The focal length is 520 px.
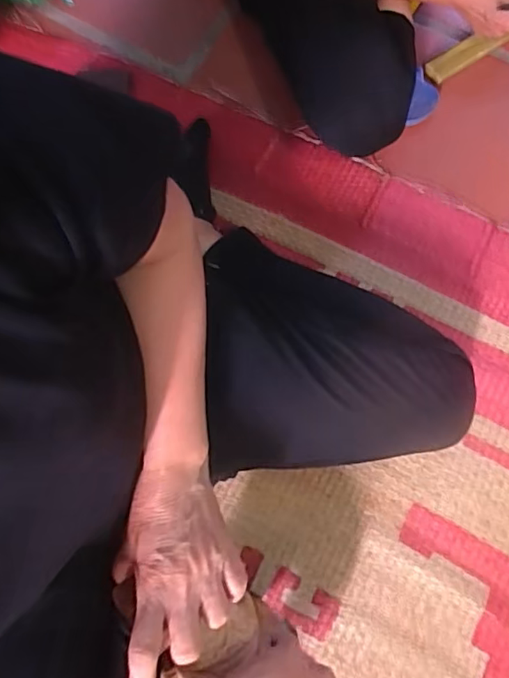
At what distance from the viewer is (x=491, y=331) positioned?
0.643m

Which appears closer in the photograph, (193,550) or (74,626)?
(193,550)

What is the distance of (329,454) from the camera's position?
22.04 inches

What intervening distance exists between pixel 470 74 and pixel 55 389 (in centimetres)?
70.9

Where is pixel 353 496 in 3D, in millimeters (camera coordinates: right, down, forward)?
(116, 165, 642)

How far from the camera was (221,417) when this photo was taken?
1.735ft

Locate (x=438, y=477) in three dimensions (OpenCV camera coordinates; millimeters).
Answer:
(214, 149, 640)

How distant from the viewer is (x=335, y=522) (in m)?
0.643

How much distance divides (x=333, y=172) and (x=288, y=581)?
0.474 meters

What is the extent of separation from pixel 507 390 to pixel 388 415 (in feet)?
0.687

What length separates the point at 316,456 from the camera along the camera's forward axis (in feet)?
1.842

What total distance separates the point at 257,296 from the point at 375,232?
21.8 centimetres

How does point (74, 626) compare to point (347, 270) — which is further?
point (347, 270)

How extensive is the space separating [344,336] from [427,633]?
1.095ft

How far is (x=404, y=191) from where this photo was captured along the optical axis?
2.162ft

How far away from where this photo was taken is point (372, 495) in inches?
25.29

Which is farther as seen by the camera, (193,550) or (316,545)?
(316,545)

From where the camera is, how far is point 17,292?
0.215 meters

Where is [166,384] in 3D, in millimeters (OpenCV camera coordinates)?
(-69, 29, 453)

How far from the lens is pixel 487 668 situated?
624mm

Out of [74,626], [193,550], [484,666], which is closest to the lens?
[193,550]

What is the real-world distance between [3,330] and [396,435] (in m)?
0.410

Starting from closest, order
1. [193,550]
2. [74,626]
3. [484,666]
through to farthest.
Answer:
[193,550] → [74,626] → [484,666]
